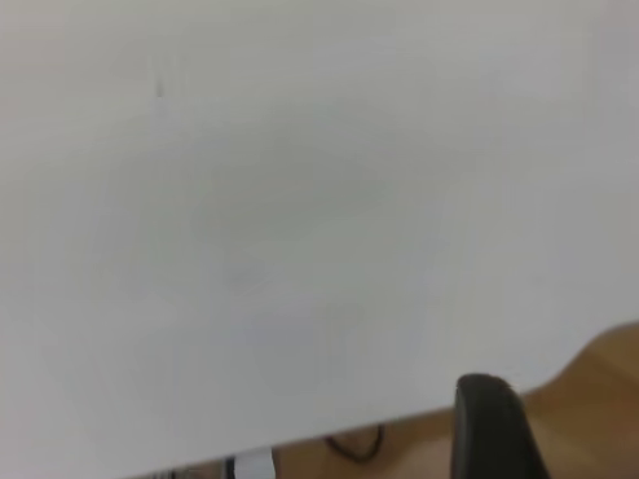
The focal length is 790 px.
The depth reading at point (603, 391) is 124.0 cm.
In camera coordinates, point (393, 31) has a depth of 51.3 cm.
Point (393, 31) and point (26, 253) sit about 26.8 cm from each other.
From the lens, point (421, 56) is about 50.7 cm away.
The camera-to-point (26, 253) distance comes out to 48.4 cm.
